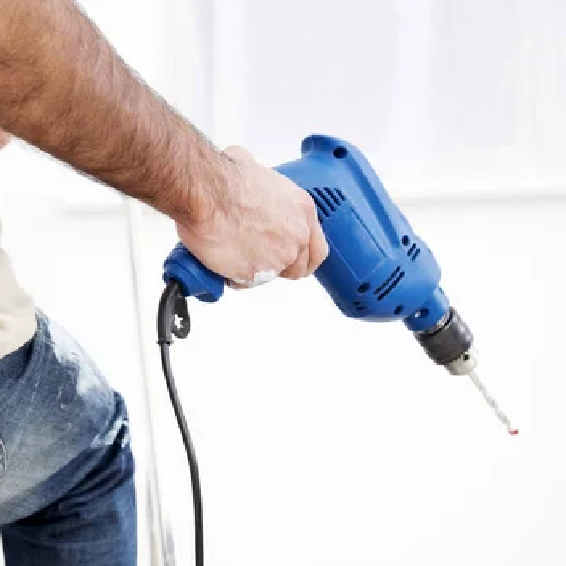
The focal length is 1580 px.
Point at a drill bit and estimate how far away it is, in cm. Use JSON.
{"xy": [492, 402], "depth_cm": 126.4}
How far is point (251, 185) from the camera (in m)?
1.013
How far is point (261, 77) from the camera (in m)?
1.700
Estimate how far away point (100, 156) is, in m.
0.909
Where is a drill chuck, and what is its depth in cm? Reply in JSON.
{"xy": [449, 343], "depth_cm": 126.1}
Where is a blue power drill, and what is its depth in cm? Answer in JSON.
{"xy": [364, 258], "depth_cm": 117.6}
